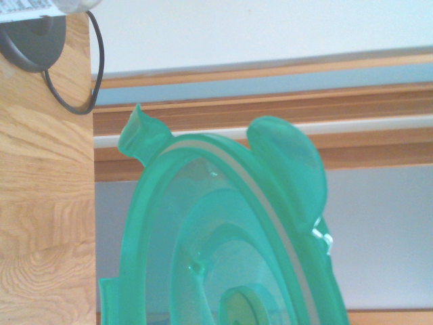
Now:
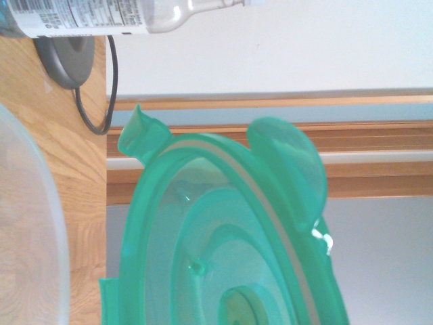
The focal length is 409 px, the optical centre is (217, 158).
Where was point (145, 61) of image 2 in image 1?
[145, 37]
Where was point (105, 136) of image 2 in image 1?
[90, 115]
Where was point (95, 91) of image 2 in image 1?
[75, 71]
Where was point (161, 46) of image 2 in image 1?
[157, 21]
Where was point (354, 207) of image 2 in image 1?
[388, 179]
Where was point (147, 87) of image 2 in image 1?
[152, 63]
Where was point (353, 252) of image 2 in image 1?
[386, 224]
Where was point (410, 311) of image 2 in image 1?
out of view
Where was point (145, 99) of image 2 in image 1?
[152, 75]
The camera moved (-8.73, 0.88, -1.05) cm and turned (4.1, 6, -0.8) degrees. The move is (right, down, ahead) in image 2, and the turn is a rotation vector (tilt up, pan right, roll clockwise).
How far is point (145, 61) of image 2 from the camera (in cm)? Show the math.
Same point in image 1: (145, 37)
Lens distortion: small
With the camera's turn undone = (145, 37) rotated by (-4.1, -6, 0.8) degrees = (103, 64)
Parallax in x = 103 - 145 = -42 px
Pixels from centre = 103 - 217 = -114 px
Depth = (focal length * move right - pixels from centre * move ahead) / parallax = (409 * (-8.73) - (-114) * (-1.05)) / (-42) = (-3570.57 - 119.7) / (-42) = -3690.27 / (-42) = 87.9 cm
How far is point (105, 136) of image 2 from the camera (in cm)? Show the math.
Same point in image 1: (90, 115)
Lens distortion: small
With the camera's turn undone = (90, 115) rotated by (-4.1, -6, 0.8) degrees = (43, 141)
Parallax in x = 43 - 105 = -62 px
Pixels from centre = 43 - 217 = -174 px
Depth = (focal length * move right - pixels from centre * move ahead) / parallax = (409 * (-8.73) - (-174) * (-1.05)) / (-62) = (-3570.57 - 182.7) / (-62) = -3753.27 / (-62) = 60.5 cm
